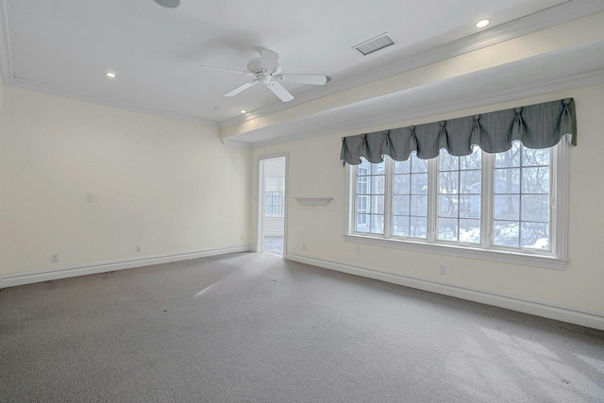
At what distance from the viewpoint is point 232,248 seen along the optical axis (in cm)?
646

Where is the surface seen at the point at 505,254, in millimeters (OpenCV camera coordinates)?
(2328, 605, 3338)

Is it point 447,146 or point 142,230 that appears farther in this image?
point 142,230

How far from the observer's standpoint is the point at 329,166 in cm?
519

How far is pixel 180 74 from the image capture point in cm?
371

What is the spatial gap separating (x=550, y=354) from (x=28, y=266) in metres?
6.06

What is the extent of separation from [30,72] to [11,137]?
3.04 feet

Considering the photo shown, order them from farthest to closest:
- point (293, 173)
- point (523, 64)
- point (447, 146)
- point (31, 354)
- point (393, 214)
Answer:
1. point (293, 173)
2. point (393, 214)
3. point (447, 146)
4. point (523, 64)
5. point (31, 354)

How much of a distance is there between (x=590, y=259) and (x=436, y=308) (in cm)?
154

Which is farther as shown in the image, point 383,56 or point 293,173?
point 293,173

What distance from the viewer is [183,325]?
282cm

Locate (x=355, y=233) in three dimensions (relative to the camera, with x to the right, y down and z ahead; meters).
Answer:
(0.90, 0.54, 4.91)

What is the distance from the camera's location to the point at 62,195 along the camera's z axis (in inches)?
169

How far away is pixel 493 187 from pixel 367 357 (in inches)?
102

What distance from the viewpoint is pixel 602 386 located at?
6.46ft

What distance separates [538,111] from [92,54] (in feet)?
16.1

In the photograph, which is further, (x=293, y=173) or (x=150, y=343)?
(x=293, y=173)

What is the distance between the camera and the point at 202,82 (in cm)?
395

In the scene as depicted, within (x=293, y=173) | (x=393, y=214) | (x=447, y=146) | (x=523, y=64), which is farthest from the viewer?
(x=293, y=173)

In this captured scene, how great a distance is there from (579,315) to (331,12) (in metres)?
3.77

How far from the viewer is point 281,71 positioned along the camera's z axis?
3611 mm

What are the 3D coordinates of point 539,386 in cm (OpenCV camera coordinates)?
(160, 124, 196)

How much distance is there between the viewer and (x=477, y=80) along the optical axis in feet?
9.96
